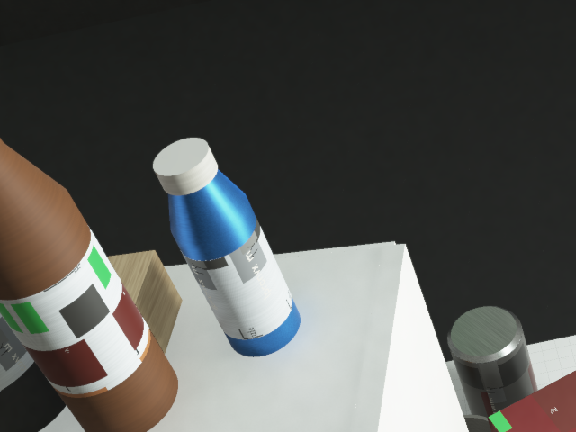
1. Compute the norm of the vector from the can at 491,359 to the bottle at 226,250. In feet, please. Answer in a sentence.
The Euclidean distance from the can at 491,359 to the bottle at 226,250 measures 1.4 feet.
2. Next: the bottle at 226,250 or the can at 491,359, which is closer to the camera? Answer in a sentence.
Looking at the bottle at 226,250 and the can at 491,359, what sits nearer the lens is the bottle.
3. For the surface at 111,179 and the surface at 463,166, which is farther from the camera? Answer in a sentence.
Of the surface at 111,179 and the surface at 463,166, the one farther from the camera is the surface at 111,179.
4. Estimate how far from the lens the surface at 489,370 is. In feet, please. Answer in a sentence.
The depth of the surface at 489,370 is 2.9 feet.
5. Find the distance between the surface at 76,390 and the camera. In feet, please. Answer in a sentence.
In this image, the depth of the surface at 76,390 is roughly 1.7 feet.
